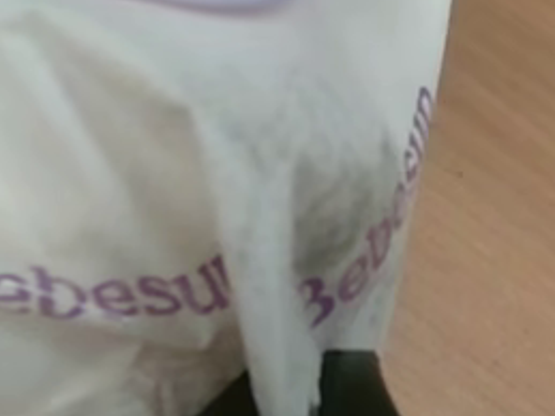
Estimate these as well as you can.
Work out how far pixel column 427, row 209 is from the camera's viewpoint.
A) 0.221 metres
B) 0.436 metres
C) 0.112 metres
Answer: A)
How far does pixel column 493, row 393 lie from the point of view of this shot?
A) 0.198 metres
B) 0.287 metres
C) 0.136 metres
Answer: A)
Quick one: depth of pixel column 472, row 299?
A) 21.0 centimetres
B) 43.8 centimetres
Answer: A)
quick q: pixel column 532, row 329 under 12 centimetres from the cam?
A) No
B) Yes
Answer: A)
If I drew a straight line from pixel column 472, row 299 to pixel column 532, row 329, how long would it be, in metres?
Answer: 0.018 metres
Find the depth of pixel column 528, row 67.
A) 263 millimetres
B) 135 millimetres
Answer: A)
